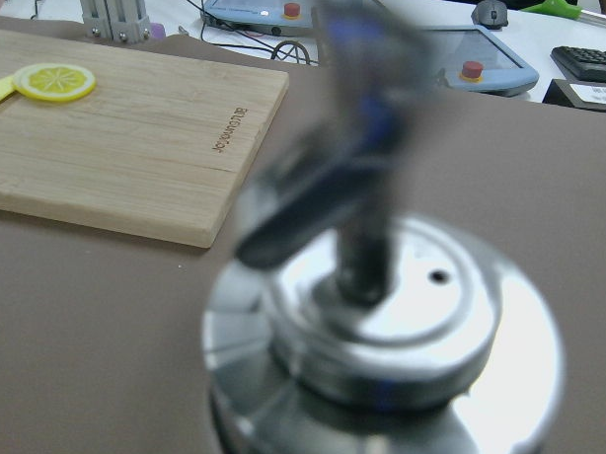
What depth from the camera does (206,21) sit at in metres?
0.848

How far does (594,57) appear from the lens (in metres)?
0.785

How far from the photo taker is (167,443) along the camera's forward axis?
0.208 meters

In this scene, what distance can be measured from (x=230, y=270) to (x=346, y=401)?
0.110 meters

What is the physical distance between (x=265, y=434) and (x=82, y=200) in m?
0.201

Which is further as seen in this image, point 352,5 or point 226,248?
point 226,248

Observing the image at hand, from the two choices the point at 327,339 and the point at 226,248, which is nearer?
the point at 327,339

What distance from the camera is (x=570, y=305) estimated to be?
28.2cm

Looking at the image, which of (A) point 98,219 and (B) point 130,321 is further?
(A) point 98,219

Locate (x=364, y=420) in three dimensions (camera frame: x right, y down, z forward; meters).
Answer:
(0.025, 0.077, 0.182)

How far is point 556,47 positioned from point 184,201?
827mm

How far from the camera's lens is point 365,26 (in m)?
0.186

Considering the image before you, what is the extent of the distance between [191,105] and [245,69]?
8.4 centimetres

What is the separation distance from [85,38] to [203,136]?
10.25 inches

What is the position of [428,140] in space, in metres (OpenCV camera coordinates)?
(0.111, -0.076, 0.400)

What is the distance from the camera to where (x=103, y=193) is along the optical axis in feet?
1.004

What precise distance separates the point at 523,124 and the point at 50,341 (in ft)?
1.419

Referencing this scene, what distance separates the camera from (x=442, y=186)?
0.363 metres

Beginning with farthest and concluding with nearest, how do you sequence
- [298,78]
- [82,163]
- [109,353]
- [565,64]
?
[565,64]
[298,78]
[82,163]
[109,353]

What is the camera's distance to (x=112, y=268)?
27.9 centimetres

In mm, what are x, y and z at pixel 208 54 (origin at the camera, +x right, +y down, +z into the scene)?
(-103, -189, 500)

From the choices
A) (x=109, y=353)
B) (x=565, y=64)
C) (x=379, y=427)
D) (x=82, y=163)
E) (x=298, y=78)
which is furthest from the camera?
(x=565, y=64)

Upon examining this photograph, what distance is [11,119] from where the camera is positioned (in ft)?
1.195
